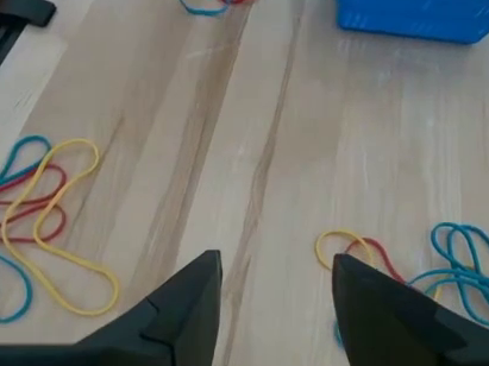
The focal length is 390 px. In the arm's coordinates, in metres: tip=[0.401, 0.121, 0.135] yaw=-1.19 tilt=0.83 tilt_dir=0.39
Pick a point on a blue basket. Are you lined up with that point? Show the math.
Blue basket: at (434, 12)
Going straight down, the gripper lands at: (264, 335)
Offset right in the image ≈ 0.140 m
Offset up in the image ≈ 0.243 m
Image right, in the arm's axes = (cos(yaw), sin(yaw)) = (cos(-1.19), sin(-1.19)) = (0.372, -0.928)
Image up, in the arm's axes = (-sin(yaw), cos(yaw)) = (0.928, 0.372)
Move = offset right · image right + offset up · image up = 0.140 · (0.372, -0.928) + 0.243 · (0.928, 0.372) = (0.278, -0.040) m
New position = tip + move = (0.401, 0.121) + (0.278, -0.040) = (0.679, 0.081) m
Distance to move = √(0.278² + (-0.040)²) = 0.281 m
Lined up (within 0.02 m)? 0.281 ≥ 0.02, so no
